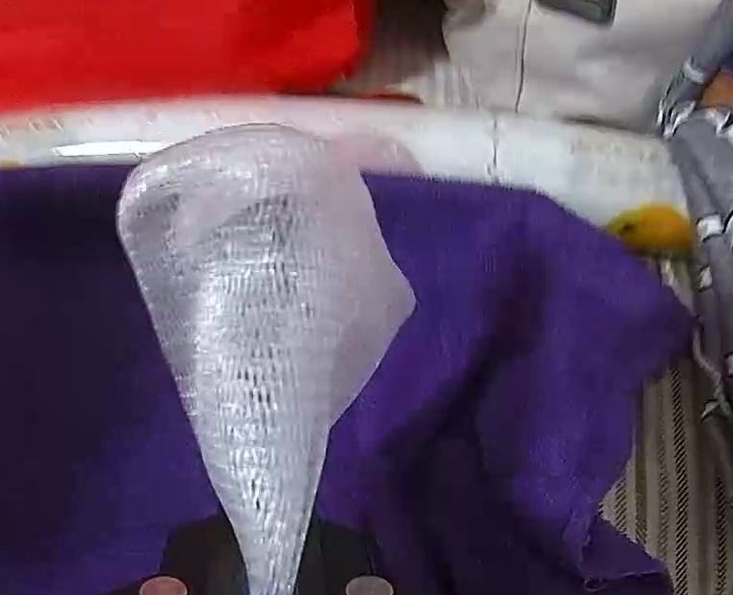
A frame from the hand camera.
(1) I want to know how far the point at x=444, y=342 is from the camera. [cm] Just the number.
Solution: 17.4
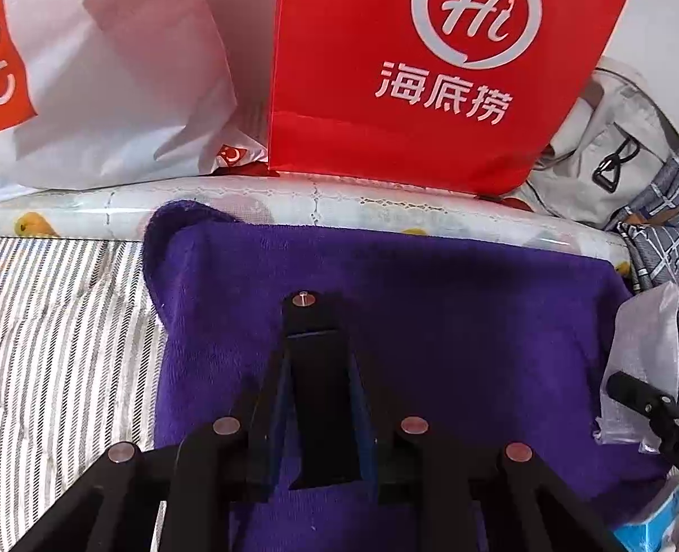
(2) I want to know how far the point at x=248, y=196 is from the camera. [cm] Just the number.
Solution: 18.6
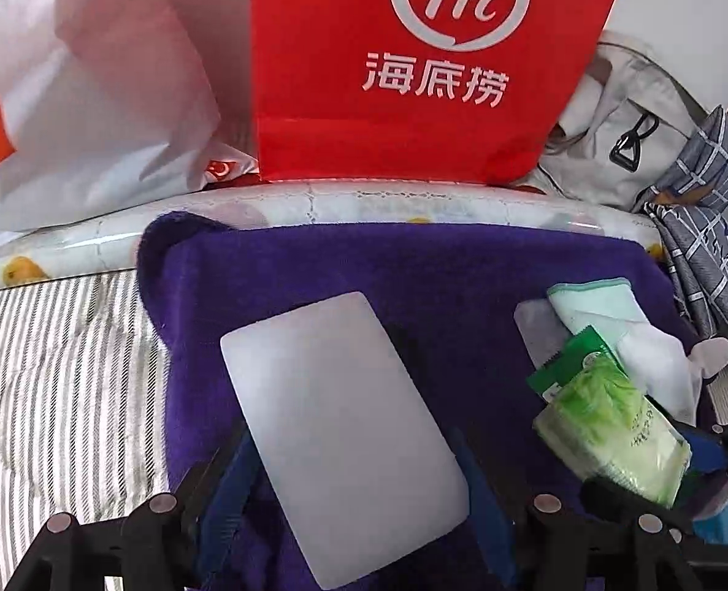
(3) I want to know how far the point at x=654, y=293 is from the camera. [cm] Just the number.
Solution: 23.7
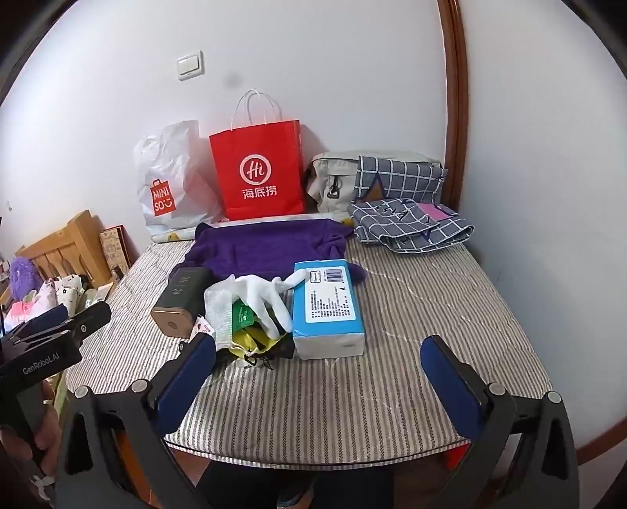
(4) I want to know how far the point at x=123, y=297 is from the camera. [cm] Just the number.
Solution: 43.6
